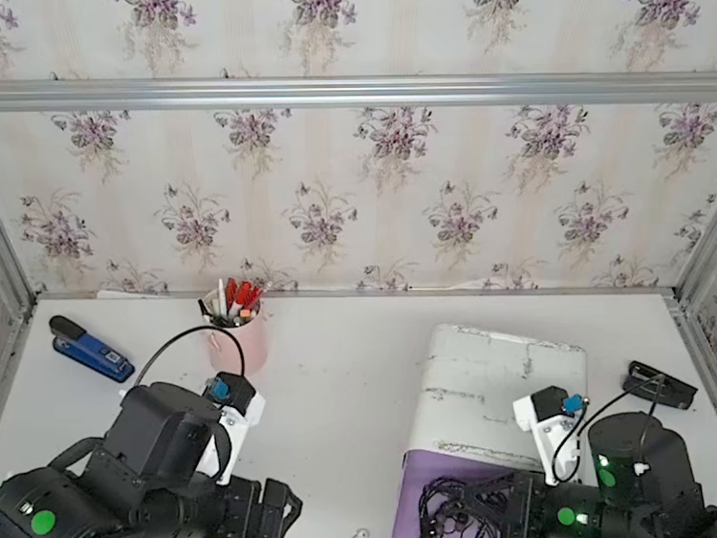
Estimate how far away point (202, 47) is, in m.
0.940
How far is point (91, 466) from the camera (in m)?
0.491
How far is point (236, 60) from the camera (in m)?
0.963
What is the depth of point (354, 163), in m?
1.088
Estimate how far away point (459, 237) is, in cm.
119.5
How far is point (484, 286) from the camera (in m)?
1.271
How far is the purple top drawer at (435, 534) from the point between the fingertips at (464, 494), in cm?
7.9
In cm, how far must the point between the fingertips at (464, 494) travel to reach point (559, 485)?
11.2
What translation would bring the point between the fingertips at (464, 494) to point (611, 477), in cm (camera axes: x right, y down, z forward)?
8.6, -4.5, -16.4
